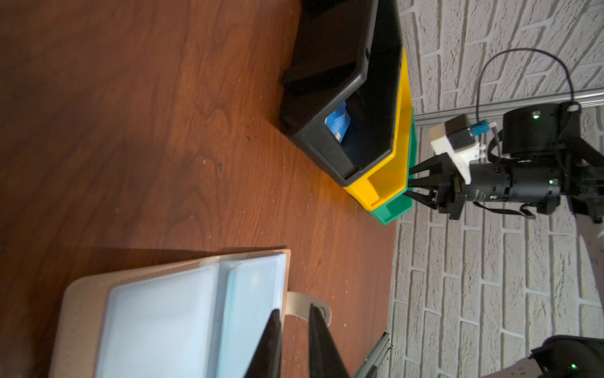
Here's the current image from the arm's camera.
The tan leather-like booklet card holder @ (163, 310) from the surface at (122, 116), distance?
(1) 99 mm
(2) 212 mm
Answer:
1
Find the distance between the tan leather-like booklet card holder @ (163, 310) and the camera.
(1) 998 mm
(2) 241 mm
(3) 119 mm
(4) 491 mm
Answer:
3
What is the distance between the surface at (355, 242) and the surface at (404, 280), measured point to point?
(1) 954 mm
(2) 501 mm
(3) 1816 mm
(4) 263 mm
Answer:
2
how far away is the surface at (408, 19) from the surface at (252, 296)
(1) 1092 mm
(2) 1854 mm
(3) 643 mm
Answer:
3
camera distance: the surface at (408, 19) less than the surface at (306, 196)?
(1) Yes
(2) No
Answer:
2
How far from the camera would you say the surface at (122, 116) is?
(1) 168 mm
(2) 104 mm
Answer:
2
Which has the larger depth value, the surface at (346, 343) or the surface at (252, 296)?
(1) the surface at (252, 296)
(2) the surface at (346, 343)
Answer:
2
Let me know the depth of the surface at (404, 280).
(1) 222 mm
(2) 761 mm
(3) 411 mm
Answer:
2
